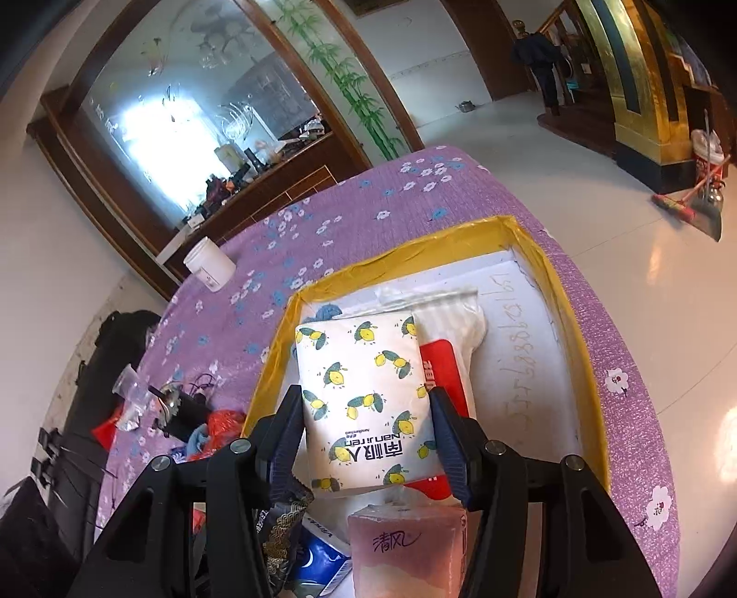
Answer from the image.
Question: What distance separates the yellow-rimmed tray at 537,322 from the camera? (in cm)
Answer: around 17.0 centimetres

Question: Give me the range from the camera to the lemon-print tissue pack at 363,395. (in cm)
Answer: around 10.7 centimetres

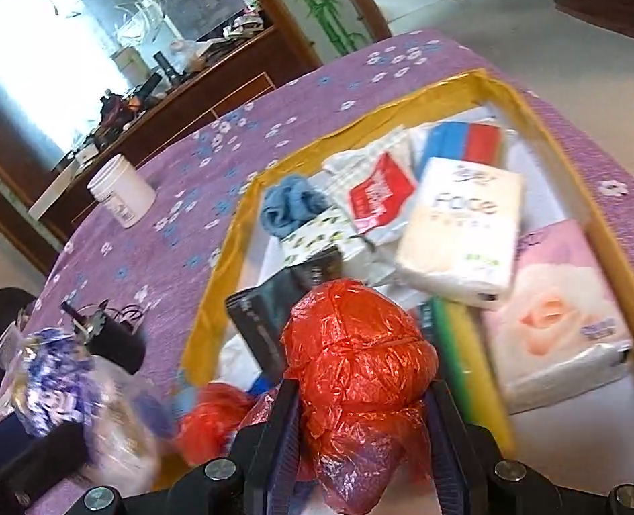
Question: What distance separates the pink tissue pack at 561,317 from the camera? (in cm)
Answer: around 13.6 centimetres

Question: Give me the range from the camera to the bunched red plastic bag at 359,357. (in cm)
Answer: around 10.6 centimetres

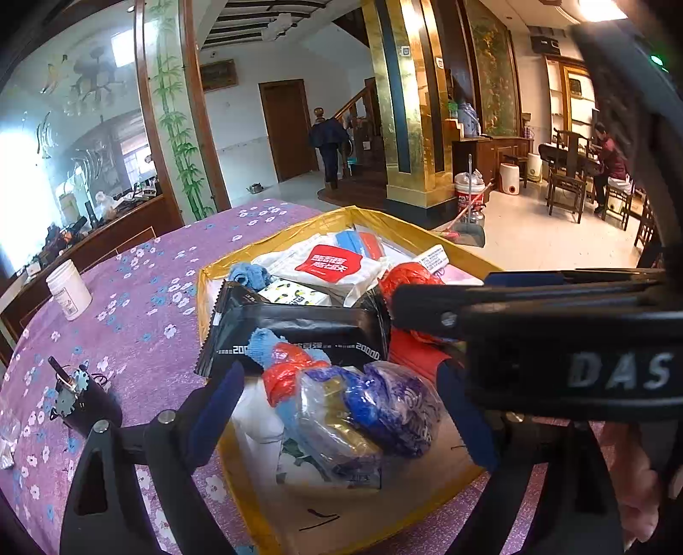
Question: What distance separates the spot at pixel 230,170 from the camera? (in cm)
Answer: around 390.7 centimetres

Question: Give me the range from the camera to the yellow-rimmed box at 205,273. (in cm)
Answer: around 29.1 centimetres

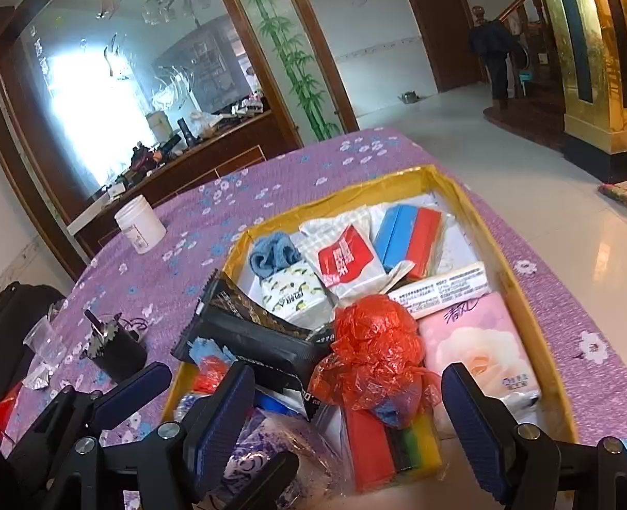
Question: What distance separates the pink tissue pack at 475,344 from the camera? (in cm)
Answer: around 14.6 centimetres

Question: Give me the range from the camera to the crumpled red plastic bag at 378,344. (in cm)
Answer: around 14.3 centimetres

